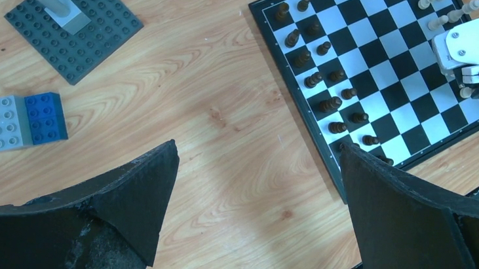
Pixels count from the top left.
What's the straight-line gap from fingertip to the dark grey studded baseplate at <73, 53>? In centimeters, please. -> The dark grey studded baseplate at <73, 53> sits 36.0 cm from the gripper's fingertips.
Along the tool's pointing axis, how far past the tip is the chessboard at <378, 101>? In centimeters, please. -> The forward distance from the fingertips along the approach axis to the chessboard at <378, 101> is 19.5 cm.
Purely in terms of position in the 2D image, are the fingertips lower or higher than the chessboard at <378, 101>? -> The fingertips are lower in the 2D image.
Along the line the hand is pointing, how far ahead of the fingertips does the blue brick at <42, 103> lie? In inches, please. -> The approach depth from the fingertips to the blue brick at <42, 103> is about 6.2 in.
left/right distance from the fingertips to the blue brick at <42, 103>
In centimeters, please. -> The off-center distance of the blue brick at <42, 103> from the gripper centerline is 28.2 cm left.
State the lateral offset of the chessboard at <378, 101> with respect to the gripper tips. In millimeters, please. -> The lateral shift required before the jaws line up with the chessboard at <378, 101> is 172 mm right.
